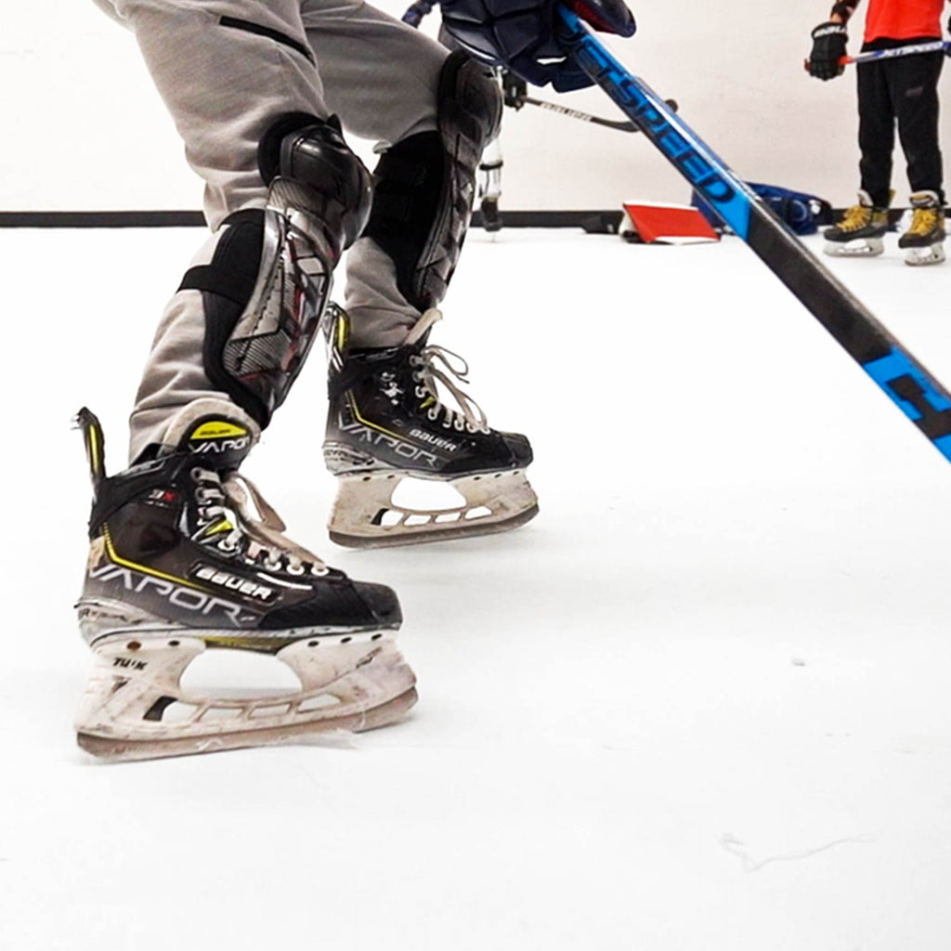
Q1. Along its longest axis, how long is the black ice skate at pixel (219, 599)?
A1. around 0.36 m

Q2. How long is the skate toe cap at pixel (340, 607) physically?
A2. It's 0.12 m long.

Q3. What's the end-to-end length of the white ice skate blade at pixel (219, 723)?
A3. Probably 0.30 m.

